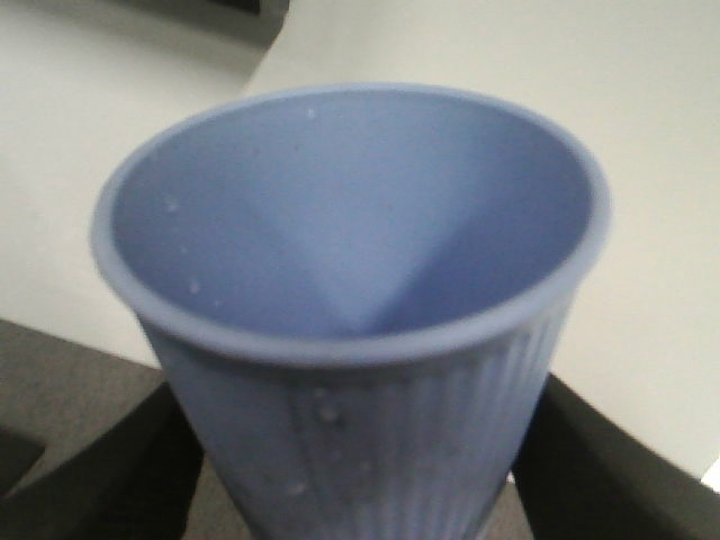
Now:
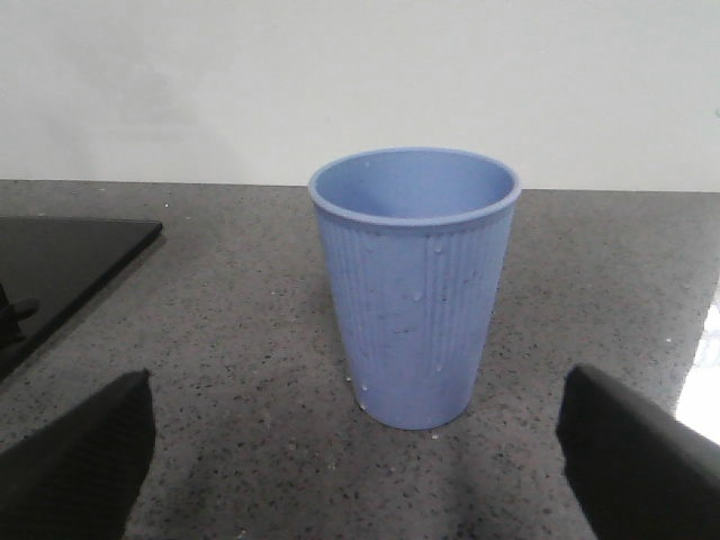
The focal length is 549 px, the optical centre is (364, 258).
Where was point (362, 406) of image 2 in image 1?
out of view
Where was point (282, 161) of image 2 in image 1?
hidden
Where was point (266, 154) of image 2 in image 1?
hidden
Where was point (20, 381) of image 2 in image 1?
out of view
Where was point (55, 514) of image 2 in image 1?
on the gripper
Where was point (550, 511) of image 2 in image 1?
out of view
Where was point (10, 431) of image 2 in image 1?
out of view
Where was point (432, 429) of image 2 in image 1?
out of view
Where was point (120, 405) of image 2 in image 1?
on the gripper
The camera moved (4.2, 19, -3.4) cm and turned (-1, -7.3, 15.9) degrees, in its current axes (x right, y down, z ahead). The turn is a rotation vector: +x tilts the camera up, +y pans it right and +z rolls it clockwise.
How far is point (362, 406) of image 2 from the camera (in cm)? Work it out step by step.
In image 1: out of view, so can't triangulate
Depth by eye ≈ 24.7 cm
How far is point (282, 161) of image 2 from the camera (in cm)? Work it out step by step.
In image 1: hidden, so can't triangulate
Depth by eye ≈ 50.4 cm
